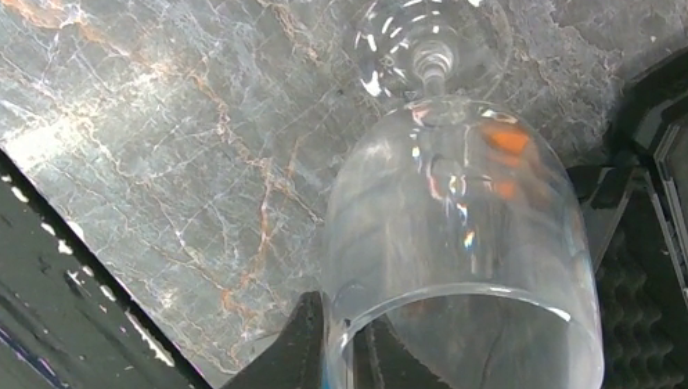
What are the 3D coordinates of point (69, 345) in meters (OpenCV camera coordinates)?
(-0.149, 0.082, 0.319)

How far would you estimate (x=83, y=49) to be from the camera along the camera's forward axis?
25.4cm

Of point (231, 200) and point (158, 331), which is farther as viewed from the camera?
point (158, 331)

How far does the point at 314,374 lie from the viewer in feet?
0.309

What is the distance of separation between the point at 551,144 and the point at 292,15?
0.153 metres

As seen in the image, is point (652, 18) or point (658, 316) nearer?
point (652, 18)

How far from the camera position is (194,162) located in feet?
0.940

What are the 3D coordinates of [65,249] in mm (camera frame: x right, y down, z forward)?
(-137, 27, 293)

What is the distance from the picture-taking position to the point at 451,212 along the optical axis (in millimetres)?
129

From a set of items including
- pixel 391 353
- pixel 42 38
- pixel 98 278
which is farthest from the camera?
pixel 98 278

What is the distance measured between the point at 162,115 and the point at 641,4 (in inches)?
9.19

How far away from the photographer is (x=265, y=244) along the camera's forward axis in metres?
0.315

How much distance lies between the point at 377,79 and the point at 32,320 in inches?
8.48

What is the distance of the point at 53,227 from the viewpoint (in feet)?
0.943

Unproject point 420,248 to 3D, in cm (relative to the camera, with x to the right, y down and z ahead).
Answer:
(1.6, 1.1, 12.4)

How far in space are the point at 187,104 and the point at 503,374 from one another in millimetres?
193

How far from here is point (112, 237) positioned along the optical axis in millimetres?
296

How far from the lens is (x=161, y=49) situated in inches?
10.22

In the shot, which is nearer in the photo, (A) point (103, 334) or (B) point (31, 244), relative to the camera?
(B) point (31, 244)

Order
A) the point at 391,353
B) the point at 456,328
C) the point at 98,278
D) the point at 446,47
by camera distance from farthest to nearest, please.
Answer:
the point at 98,278, the point at 446,47, the point at 456,328, the point at 391,353

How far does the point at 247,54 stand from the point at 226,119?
1.25 inches

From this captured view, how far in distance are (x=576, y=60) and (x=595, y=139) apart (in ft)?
0.160

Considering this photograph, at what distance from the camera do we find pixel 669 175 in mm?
279
